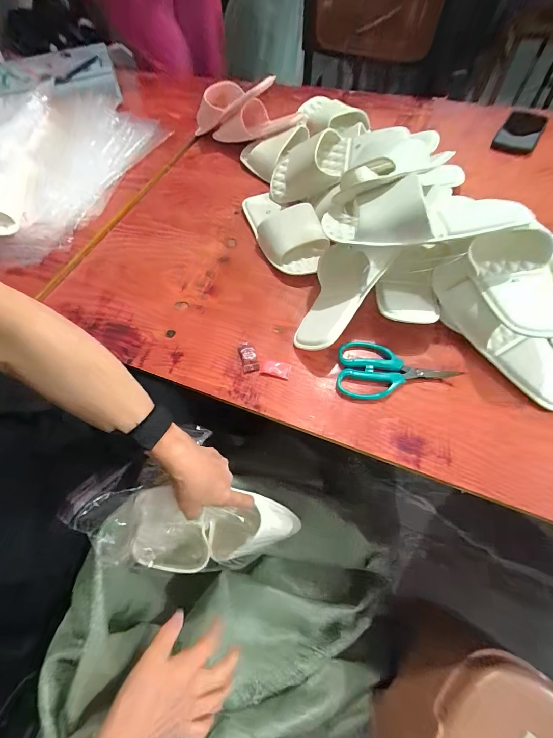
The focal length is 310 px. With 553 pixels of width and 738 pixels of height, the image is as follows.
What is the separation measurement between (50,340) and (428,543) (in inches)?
33.53

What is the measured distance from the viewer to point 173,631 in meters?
0.358

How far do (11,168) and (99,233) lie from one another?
0.702ft

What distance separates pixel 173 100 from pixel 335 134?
63.0 cm

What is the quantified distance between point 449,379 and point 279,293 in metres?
0.270

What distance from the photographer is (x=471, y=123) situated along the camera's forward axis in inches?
27.11

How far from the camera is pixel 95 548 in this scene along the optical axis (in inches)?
12.67

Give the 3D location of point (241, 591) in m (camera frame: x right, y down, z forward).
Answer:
(-0.061, 0.389, 0.543)

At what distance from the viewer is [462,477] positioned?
0.344 meters

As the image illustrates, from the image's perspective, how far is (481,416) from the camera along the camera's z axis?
0.377m

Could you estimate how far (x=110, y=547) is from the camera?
12.97 inches

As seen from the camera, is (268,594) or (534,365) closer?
(534,365)

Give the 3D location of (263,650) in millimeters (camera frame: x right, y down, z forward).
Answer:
(-21, 454, 501)

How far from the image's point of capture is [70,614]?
0.341 metres

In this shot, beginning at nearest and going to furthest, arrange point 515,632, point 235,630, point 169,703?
point 169,703, point 235,630, point 515,632

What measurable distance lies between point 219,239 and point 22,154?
1.426 feet

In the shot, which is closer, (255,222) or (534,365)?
(534,365)

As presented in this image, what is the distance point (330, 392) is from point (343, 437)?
61 mm

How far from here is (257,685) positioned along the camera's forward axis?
46.9 cm

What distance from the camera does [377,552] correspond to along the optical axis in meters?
0.607

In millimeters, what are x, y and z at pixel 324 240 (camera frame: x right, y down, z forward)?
(74, -199, 482)

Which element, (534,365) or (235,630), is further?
(235,630)

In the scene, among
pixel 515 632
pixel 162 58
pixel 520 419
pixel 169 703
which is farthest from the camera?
pixel 162 58
